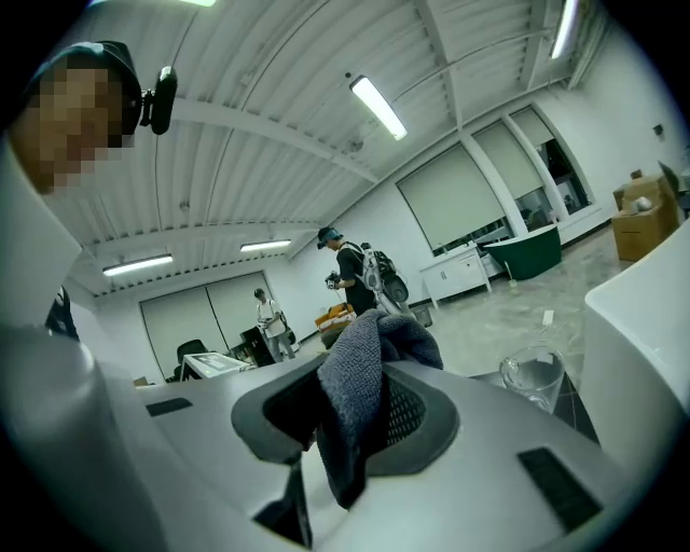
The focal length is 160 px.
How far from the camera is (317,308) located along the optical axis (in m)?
5.138

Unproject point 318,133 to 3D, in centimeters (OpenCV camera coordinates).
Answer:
(-35.6, -179.5, 165.9)

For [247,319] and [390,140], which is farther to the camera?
[247,319]

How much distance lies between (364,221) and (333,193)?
95.4 cm

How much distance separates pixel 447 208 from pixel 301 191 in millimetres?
2745

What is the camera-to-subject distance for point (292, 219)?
343.7cm

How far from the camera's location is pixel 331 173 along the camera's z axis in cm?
253.5

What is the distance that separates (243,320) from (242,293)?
28.79 inches

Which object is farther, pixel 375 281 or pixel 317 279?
pixel 317 279

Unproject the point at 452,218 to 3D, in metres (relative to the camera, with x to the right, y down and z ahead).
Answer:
(1.996, -1.075, 2.680)

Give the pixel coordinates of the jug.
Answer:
(534, 377)

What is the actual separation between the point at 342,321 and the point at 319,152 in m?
3.378

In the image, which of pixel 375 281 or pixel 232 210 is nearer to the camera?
pixel 375 281

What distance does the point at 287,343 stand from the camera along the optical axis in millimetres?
2883

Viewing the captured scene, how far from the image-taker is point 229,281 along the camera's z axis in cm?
382.4

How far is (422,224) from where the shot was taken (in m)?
3.018

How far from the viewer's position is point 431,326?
210.8cm

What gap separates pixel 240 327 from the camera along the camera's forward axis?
3.734m
